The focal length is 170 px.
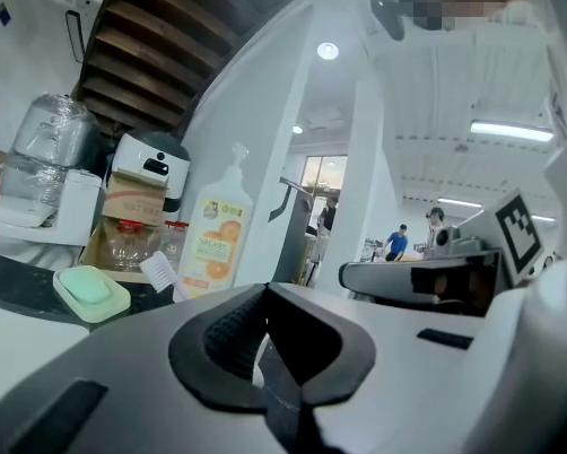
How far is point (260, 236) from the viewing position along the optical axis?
75.5 centimetres

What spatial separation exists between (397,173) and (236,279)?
4.115 m

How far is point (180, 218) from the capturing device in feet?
4.043

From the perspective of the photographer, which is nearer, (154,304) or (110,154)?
(154,304)

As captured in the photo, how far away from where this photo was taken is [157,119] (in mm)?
1333

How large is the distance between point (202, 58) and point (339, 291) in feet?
7.243

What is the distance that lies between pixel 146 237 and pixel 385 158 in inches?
143.76

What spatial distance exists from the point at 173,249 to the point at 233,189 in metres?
0.702

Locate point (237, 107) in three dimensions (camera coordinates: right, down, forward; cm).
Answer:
(-30.4, -81.9, 97.4)

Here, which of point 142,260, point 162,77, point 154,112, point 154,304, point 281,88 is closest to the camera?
point 154,304

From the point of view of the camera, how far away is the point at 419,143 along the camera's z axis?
2.249 m

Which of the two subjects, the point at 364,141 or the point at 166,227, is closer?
the point at 166,227

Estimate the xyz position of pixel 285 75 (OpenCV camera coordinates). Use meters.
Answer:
(0.028, -0.831, 0.726)

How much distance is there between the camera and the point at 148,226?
0.735m

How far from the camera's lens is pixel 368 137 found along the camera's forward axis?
4.056ft

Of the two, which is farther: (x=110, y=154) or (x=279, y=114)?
(x=110, y=154)

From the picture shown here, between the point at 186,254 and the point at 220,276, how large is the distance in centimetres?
6.9

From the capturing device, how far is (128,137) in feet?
2.344

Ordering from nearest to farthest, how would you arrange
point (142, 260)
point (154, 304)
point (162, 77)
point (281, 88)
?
point (154, 304)
point (142, 260)
point (281, 88)
point (162, 77)

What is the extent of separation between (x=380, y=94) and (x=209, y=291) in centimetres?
191.7

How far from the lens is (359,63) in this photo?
1.088 metres

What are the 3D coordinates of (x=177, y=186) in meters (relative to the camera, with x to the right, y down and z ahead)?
(-0.723, -0.264, 1.016)

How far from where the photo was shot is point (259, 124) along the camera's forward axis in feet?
2.583
